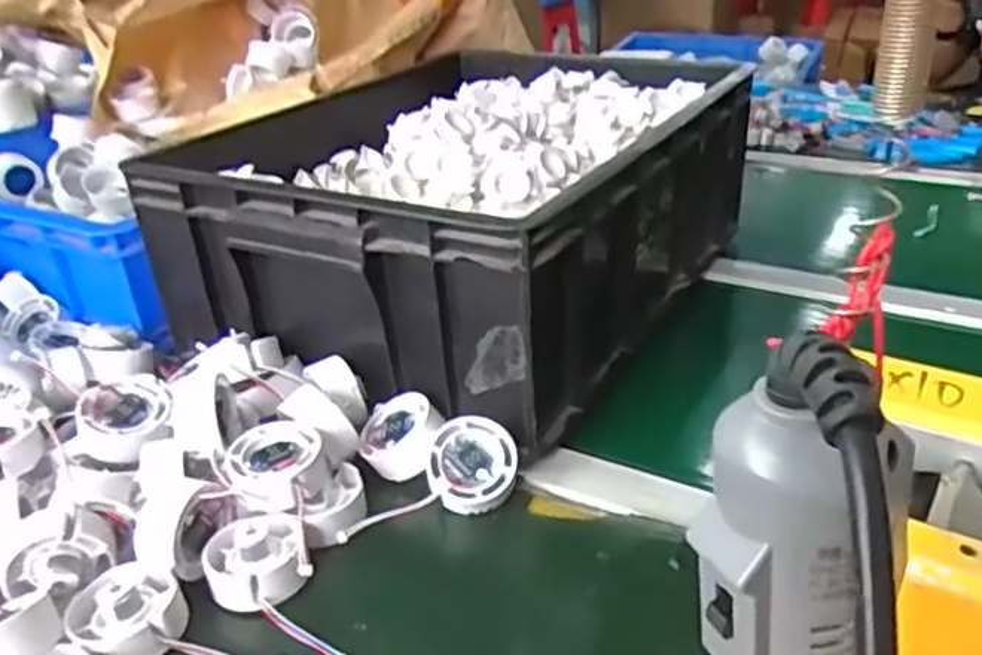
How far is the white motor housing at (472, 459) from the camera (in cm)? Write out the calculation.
Edges: (472, 415), (472, 515)
True size ≈ 6.3 cm
Size in pixels = 515 - 415 = 100 px
Focal length ≈ 850 px
Depth = focal length × true size / size in pixels = 850 × 6.3 / 100 = 53.5 cm
